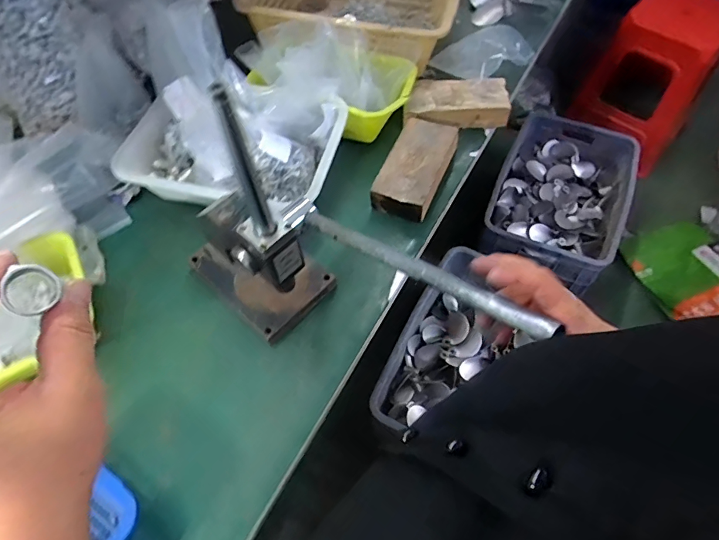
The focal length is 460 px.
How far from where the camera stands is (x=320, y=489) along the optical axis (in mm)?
1121

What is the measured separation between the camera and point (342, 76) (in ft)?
2.394

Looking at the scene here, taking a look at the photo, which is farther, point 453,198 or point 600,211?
point 600,211

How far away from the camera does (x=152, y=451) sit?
55.1 centimetres

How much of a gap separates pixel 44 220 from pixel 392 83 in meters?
0.597

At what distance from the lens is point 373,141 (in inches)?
29.84

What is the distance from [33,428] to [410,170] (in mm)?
604

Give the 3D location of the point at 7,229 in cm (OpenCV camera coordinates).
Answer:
(-53.3, -6.1, 69.1)

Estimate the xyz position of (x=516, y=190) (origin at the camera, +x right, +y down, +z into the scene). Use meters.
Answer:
(0.462, -0.234, 1.346)

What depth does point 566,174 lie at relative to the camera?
1.385 metres

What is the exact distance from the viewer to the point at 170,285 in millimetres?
663

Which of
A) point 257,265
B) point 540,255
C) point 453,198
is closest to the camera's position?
point 257,265

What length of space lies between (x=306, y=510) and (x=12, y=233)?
87.8 centimetres

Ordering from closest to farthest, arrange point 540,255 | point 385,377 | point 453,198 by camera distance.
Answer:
point 453,198 < point 385,377 < point 540,255

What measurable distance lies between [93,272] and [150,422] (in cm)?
25.2

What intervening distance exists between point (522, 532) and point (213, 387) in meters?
0.501

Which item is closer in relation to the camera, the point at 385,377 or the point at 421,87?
the point at 421,87

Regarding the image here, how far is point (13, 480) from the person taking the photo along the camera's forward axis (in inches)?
6.70

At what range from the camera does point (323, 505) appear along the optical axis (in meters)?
1.120

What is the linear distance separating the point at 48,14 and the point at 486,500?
0.898m

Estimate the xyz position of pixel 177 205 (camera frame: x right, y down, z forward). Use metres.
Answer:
(-0.297, -0.106, 0.745)

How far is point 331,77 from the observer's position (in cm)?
72.4

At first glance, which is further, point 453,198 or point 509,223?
point 509,223
